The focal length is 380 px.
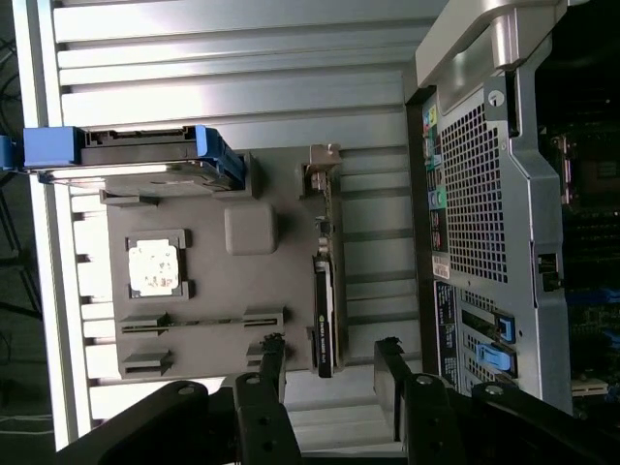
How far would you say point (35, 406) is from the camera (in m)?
1.225

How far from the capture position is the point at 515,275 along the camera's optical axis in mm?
213

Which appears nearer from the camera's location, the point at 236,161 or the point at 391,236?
the point at 236,161

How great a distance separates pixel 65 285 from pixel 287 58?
30.0 cm

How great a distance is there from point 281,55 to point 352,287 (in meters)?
0.228

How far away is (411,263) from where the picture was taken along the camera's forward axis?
1.186ft

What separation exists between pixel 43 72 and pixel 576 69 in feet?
1.619

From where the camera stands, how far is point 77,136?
20.2 centimetres

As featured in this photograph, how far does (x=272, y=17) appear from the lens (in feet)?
1.163

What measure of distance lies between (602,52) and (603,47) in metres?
0.010

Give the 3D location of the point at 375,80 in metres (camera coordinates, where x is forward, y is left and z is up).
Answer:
(0.357, -0.062, 0.147)

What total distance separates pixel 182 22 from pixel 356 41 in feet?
0.540

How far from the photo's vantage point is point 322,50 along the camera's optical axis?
1.169 ft

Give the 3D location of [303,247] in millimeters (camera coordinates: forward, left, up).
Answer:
(356, 5, -9)

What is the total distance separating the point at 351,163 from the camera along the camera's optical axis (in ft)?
1.181

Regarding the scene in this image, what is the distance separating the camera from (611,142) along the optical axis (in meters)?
0.344

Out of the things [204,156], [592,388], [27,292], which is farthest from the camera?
[27,292]

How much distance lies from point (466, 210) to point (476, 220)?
20 millimetres

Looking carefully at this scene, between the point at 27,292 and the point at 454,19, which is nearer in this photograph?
the point at 454,19

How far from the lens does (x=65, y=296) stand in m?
0.362

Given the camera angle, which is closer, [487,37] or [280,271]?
[487,37]

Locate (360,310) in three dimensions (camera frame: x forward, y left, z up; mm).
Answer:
(363, -49, -69)

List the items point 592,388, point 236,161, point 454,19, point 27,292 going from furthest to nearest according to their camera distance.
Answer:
point 27,292 → point 592,388 → point 236,161 → point 454,19
